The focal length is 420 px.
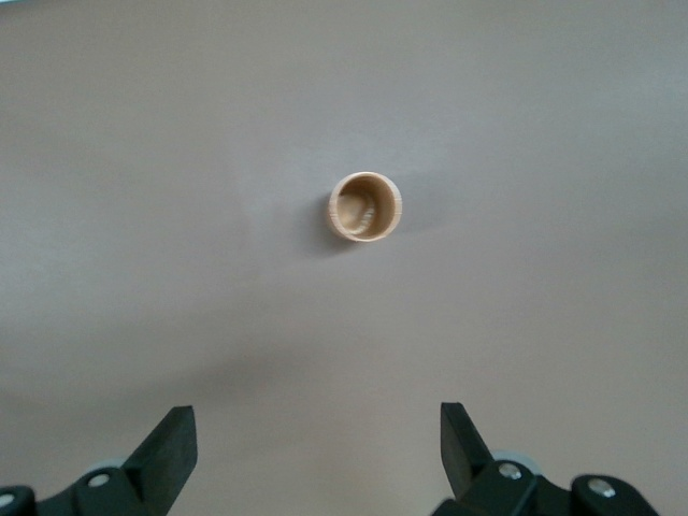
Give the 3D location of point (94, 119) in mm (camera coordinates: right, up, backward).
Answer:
(-331, 183, -540)

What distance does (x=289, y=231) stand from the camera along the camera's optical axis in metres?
0.581

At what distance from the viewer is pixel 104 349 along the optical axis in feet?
1.869

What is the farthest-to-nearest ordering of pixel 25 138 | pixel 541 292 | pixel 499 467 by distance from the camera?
pixel 541 292, pixel 25 138, pixel 499 467

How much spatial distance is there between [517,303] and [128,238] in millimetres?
565

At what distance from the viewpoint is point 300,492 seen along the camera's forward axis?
0.620 m

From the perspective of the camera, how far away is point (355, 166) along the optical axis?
1.908ft

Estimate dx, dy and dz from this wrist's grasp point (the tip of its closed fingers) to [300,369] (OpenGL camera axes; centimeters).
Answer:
(-5.6, -9.9, -43.7)

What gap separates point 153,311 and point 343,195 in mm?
308

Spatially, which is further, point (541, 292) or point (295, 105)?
point (541, 292)

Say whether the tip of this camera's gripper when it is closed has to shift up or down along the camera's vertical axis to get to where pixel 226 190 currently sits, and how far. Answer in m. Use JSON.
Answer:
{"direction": "up", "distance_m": 0.154}

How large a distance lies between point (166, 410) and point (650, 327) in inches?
29.50

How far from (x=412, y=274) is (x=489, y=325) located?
144 millimetres

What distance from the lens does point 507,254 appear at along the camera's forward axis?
61.7 cm

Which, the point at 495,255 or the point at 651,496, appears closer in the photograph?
the point at 495,255

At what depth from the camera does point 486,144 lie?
598 mm

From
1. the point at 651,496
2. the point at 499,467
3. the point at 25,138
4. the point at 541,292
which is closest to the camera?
the point at 499,467

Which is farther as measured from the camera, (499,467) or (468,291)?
(468,291)

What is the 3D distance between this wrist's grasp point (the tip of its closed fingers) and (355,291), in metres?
0.436

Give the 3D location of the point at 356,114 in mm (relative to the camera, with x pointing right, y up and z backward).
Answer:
(13, 201, -575)

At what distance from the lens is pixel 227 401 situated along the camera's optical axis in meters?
0.595

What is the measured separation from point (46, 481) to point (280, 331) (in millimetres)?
386

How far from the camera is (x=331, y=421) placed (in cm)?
61.4

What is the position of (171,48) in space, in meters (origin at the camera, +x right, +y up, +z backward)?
(-0.230, 0.277, -0.542)

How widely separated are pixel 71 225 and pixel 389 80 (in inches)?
18.64

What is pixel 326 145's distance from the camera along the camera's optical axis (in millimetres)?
575

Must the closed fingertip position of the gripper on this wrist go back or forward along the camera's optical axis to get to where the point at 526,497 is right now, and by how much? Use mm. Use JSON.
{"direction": "back", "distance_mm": 69}
